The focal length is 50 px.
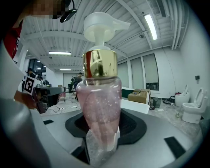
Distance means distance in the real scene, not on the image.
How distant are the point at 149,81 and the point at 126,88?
5.224ft

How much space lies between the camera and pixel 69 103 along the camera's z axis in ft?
7.327

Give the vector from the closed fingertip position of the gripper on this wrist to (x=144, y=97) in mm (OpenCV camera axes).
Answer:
(1348, 428, 1320)

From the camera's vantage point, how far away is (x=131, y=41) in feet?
6.375

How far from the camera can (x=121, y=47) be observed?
8.325 ft

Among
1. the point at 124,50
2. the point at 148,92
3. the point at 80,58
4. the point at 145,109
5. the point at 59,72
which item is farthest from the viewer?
the point at 59,72

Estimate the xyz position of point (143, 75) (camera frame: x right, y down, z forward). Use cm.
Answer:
(248.1, -49.0, 277.8)

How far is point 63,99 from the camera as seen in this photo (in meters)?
2.698

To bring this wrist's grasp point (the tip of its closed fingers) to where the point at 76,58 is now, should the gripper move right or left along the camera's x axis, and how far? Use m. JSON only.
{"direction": "left", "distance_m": 2.264}

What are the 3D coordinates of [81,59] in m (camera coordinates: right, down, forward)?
(-1.947, -1.949, 3.532)

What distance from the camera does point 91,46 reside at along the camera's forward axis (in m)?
2.386

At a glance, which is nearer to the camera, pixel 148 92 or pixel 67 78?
pixel 148 92

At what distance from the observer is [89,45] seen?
2280 millimetres

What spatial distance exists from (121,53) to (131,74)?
5.310 feet

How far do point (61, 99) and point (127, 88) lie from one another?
4.772 m

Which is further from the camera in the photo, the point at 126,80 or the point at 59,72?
the point at 59,72

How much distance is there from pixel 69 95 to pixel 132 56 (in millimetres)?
6363

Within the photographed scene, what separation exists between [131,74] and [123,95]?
5.440 ft

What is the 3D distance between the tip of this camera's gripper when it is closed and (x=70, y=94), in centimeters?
562.4

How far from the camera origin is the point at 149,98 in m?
1.326

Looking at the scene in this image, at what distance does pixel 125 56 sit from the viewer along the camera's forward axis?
3.256 metres

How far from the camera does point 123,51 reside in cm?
294.5

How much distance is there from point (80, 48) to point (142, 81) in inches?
174.57

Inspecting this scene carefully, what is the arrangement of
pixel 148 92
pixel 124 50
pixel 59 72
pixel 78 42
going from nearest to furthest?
pixel 148 92 → pixel 78 42 → pixel 124 50 → pixel 59 72

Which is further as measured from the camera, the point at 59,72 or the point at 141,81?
the point at 59,72

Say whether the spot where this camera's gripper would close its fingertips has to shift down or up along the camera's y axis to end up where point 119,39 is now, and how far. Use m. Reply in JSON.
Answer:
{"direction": "up", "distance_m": 2.195}

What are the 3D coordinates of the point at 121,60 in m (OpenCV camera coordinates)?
(1.323, -1.941, 3.821)
